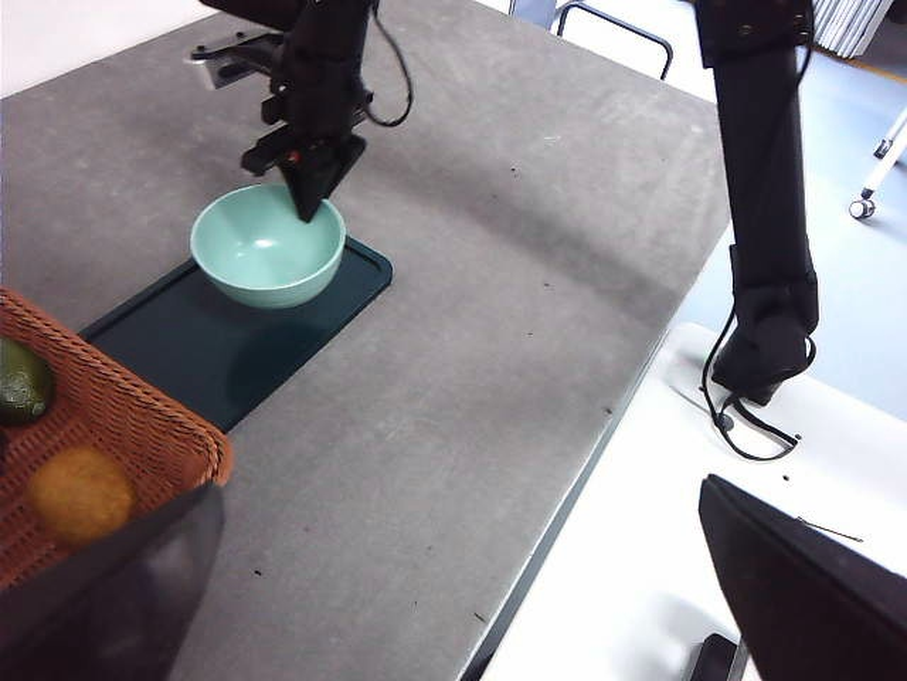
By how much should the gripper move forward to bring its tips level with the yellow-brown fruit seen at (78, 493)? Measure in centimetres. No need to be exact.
That'd be 25 cm.
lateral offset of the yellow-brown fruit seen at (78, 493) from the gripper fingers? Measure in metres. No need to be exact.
That's 0.25 m to the left.
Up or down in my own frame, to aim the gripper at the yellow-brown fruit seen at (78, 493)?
Shift down.
